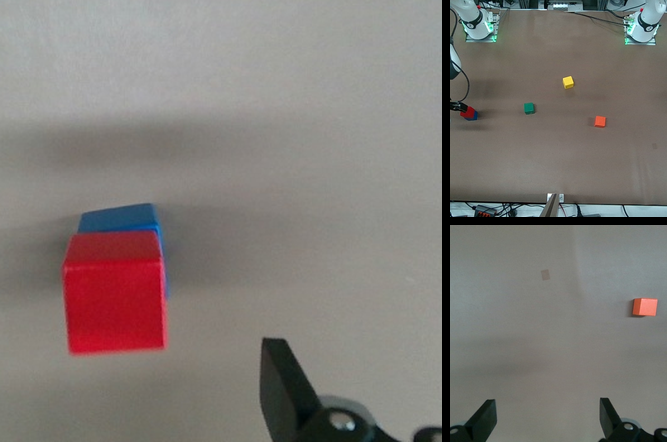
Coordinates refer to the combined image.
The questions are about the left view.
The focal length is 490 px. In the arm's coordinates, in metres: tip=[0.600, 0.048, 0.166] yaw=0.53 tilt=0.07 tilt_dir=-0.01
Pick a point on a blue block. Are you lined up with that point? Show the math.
Blue block: at (120, 218)
Where the gripper would land: (120, 269)
Offset right in the picture ≈ 0.000 m
Offset up in the picture ≈ 0.007 m
Picture right, in the arm's axes = (cos(yaw), sin(yaw)) = (cos(0.53), sin(0.53)) = (0.863, 0.506)
Picture up, in the arm's axes = (-sin(yaw), cos(yaw)) = (-0.506, 0.863)
Move = offset right × picture right + offset up × picture up = 0.000 × (0.863, 0.506) + 0.007 × (-0.506, 0.863) = (-0.004, 0.006) m
New position = tip + move = (0.600, 0.048) + (-0.004, 0.006) = (0.596, 0.054) m
Length of the move = √((-0.004)² + 0.006²) = 0.007 m
Lined up (within 0.02 m)? 0.007 < 0.02, so yes
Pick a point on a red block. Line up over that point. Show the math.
Red block: at (115, 291)
Where the gripper would land: (120, 269)
Offset right in the picture ≈ -0.002 m
Offset up in the picture ≈ -0.012 m
Picture right, in the arm's axes = (cos(yaw), sin(yaw)) = (cos(0.53), sin(0.53)) = (0.863, 0.506)
Picture up, in the arm's axes = (-sin(yaw), cos(yaw)) = (-0.506, 0.863)
Move = offset right × picture right + offset up × picture up = -0.002 × (0.863, 0.506) + (-0.012) × (-0.506, 0.863) = (0.004, -0.011) m
New position = tip + move = (0.600, 0.048) + (0.004, -0.011) = (0.604, 0.037) m
Length of the move = √(0.004² + (-0.011)²) = 0.012 m
Lined up before moving (within 0.02 m)? 0.012 < 0.02, so yes
